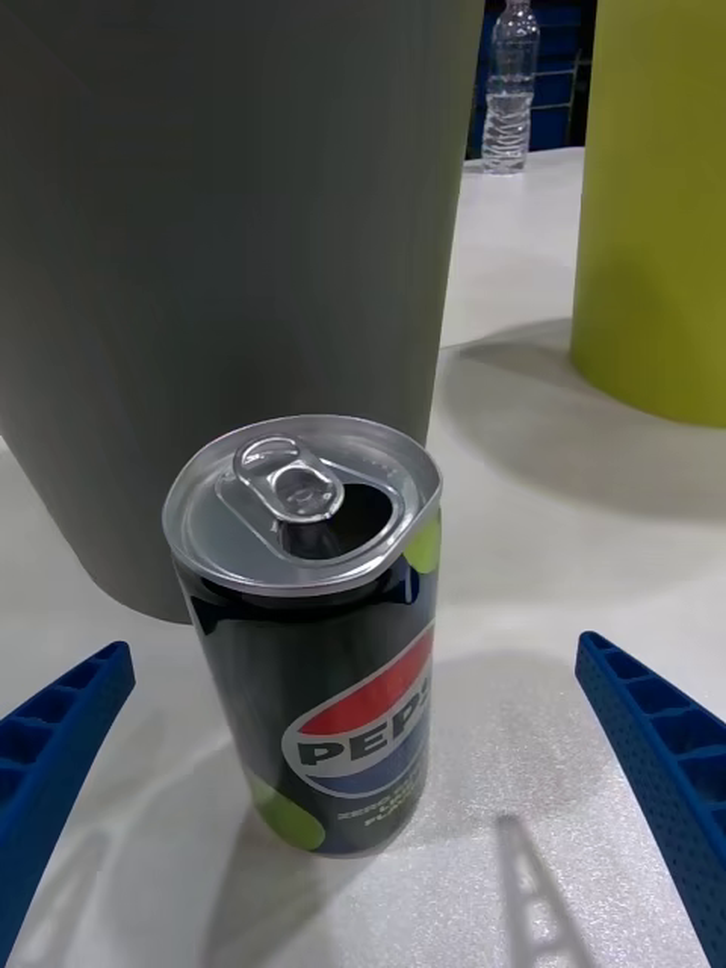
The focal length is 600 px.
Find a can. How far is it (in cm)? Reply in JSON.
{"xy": [315, 636], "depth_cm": 10.1}
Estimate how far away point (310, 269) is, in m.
0.143
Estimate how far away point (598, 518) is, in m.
0.257
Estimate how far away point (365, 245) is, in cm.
14.7
